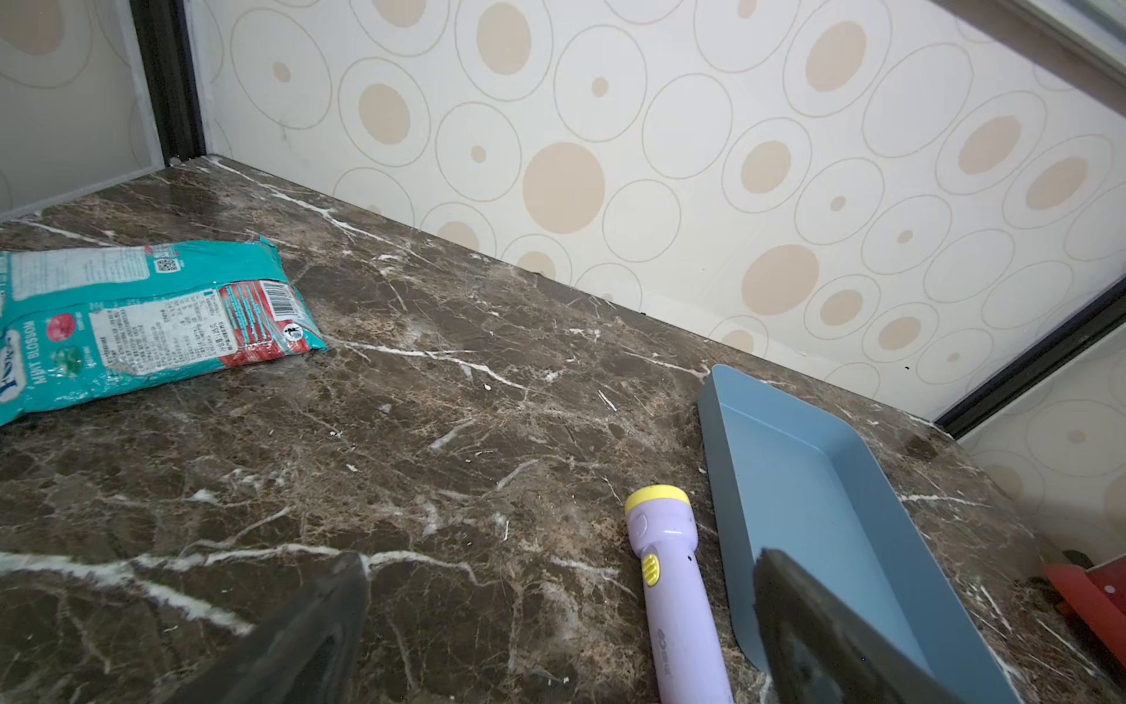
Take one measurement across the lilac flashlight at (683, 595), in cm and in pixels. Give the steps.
Real span ≈ 3.5 cm
Opposite edges: (645, 604), (705, 591)
Span in pixels = √((705 - 645)² + (604 - 591)²) = 61 px
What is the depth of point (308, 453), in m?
0.242
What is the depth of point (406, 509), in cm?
23.9
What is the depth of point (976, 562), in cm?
41.4
